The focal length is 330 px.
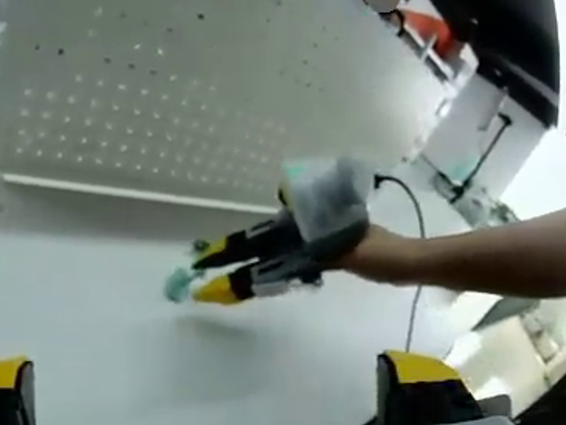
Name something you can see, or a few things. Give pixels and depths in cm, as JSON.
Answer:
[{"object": "white tabletop", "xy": [89, 340], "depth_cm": 24.4}, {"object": "white perforated mounting plate", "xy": [198, 44], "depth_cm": 31.8}, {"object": "small green hook assembly", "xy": [178, 284], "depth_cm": 34.7}]

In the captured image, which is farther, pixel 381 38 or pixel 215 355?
pixel 381 38

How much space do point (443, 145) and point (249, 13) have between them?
5067 millimetres

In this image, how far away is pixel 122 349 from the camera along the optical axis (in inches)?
10.16

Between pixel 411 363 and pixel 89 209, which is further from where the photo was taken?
pixel 89 209

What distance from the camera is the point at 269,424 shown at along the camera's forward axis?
0.941ft

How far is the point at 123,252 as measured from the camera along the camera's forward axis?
34.1 centimetres

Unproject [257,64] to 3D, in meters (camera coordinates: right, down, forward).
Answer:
(-0.024, -0.178, 0.373)

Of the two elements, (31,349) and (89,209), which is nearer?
(31,349)

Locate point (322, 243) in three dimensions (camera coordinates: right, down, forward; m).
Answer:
(0.034, 0.026, 0.281)

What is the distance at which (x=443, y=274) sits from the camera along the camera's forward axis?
1.001ft

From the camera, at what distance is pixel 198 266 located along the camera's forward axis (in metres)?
0.342

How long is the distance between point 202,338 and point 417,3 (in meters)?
4.499

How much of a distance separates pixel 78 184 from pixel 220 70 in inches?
9.03

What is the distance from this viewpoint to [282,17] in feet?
1.124

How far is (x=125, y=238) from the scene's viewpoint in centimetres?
35.7

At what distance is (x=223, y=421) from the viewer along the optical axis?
0.263 m

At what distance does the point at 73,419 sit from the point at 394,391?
240 millimetres
